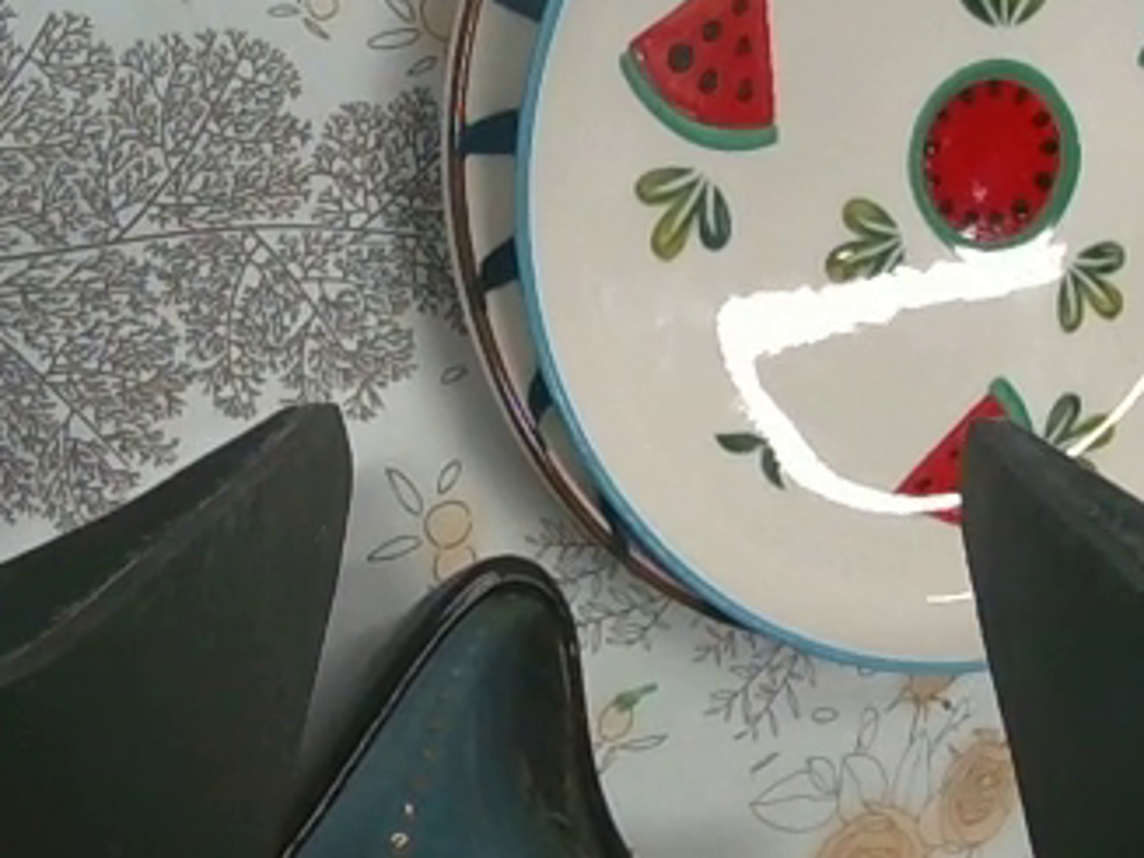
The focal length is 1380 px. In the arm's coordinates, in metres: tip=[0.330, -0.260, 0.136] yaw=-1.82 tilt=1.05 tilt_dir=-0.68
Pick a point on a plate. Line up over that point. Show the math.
Plate: at (963, 15)
Spot straight below the gripper: (280, 398)
Error right in the image ≈ 0.126 m
Error up in the image ≈ 0.076 m
Image right, in the arm's axes = (cos(yaw), sin(yaw)) = (cos(-1.82), sin(-1.82)) = (-0.247, -0.969)
Image up, in the arm's axes = (-sin(yaw), cos(yaw)) = (0.969, -0.247)
Move = error right × image right + error up × image up = 0.126 × (-0.247, -0.969) + 0.076 × (0.969, -0.247) = (0.043, -0.141) m
New position = tip + move = (0.330, -0.260) + (0.043, -0.141) = (0.373, -0.401) m
Length of the move = √(0.043² + (-0.141)²) = 0.147 m
Lined up before moving (within 0.02 m)? 0.147 ≥ 0.02, so no
